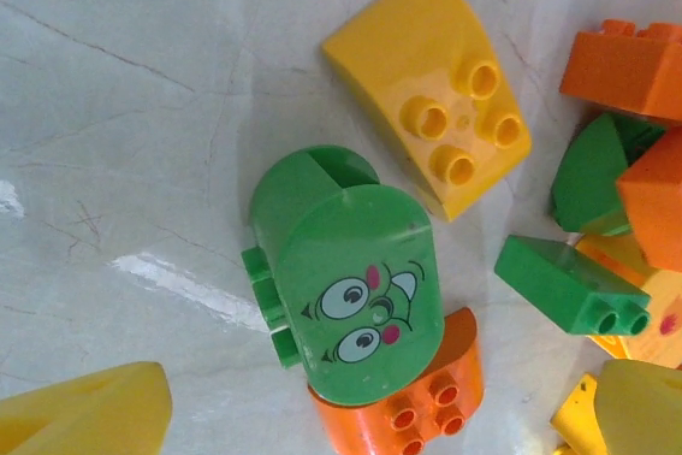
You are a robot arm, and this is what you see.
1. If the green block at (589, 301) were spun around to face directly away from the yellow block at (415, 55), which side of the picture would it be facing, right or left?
right
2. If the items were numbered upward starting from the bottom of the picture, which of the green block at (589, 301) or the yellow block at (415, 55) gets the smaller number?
the green block
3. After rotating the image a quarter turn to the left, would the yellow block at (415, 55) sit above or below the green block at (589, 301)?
below
